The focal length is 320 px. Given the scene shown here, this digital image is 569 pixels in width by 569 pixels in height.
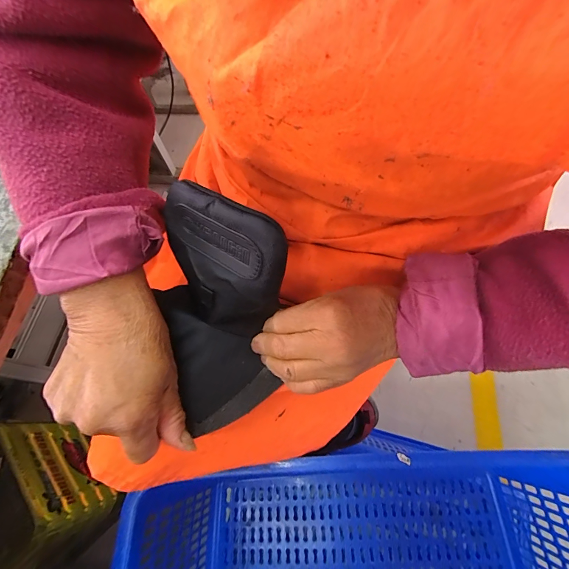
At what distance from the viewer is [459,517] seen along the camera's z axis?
0.549 meters

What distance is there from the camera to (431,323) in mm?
220

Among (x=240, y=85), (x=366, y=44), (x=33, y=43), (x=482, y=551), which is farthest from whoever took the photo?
(x=482, y=551)

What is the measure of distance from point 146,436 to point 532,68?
0.852 feet

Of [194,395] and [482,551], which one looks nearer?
[194,395]

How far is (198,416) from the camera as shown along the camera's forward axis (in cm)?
25.6

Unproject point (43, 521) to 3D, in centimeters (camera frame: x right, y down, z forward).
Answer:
(-39.6, 38.9, 56.4)

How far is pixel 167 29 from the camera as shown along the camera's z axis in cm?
13.7

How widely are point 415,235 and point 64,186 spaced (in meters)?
0.257

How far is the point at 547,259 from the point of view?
0.674 feet

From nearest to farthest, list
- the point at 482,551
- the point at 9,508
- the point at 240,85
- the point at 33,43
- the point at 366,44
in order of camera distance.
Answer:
the point at 366,44, the point at 240,85, the point at 33,43, the point at 482,551, the point at 9,508

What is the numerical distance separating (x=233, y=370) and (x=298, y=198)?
15.2cm

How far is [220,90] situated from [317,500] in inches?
25.54

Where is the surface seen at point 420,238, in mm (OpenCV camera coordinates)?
(115, -40, 268)

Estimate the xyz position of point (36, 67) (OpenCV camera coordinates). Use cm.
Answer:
(-14.9, -13.1, 19.3)

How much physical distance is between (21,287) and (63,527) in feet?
1.815

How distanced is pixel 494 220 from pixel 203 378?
0.282 m

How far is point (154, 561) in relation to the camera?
17.39 inches

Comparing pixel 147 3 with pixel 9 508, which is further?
pixel 9 508

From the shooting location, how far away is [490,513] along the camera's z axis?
538mm

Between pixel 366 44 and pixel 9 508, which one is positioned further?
pixel 9 508

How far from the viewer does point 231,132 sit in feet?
0.536

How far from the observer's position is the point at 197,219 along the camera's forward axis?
206mm
